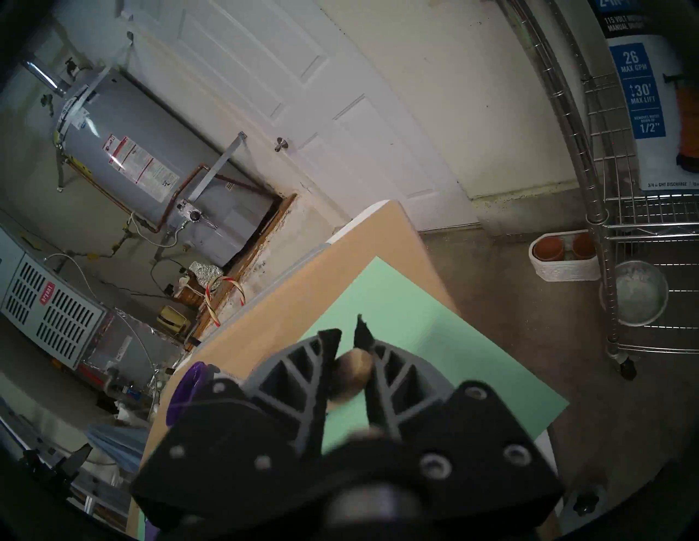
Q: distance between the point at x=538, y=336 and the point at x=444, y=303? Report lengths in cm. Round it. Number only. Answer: 84
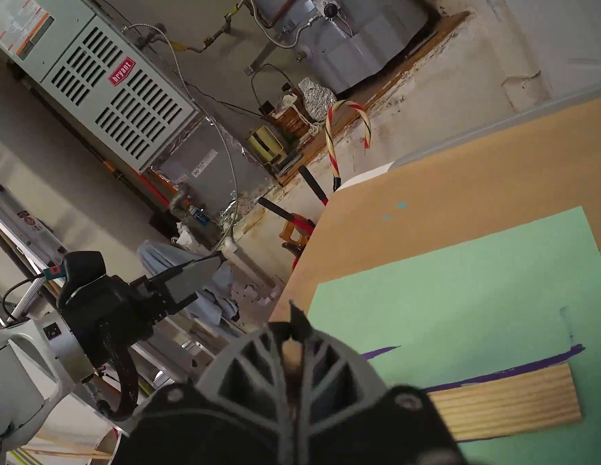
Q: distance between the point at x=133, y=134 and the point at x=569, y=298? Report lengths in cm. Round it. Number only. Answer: 138
